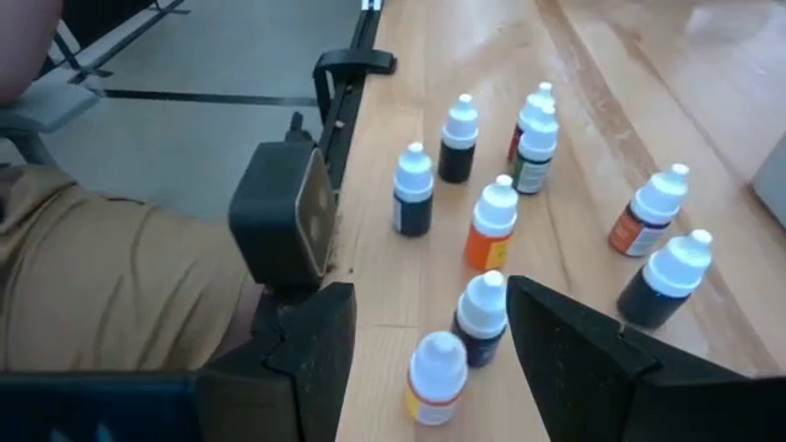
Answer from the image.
Query: If you want to line up with the orange bottle at (495, 215), is it a left or a right move?
Result: right
Query: For the fingers to point straight at the white-capped bottle at (651, 210), how much horizontal and vertical travel is needed, in centimetres?
Result: right: 10.0, then up: 0.1
Query: Side of the orange label at (484, 252) with respect to the end effector: left or right?
Result: right
Query: how far in front of the tool tip is the orange label at (484, 252), along the approach
(in centimetres) Digits only.
Result: 6.3
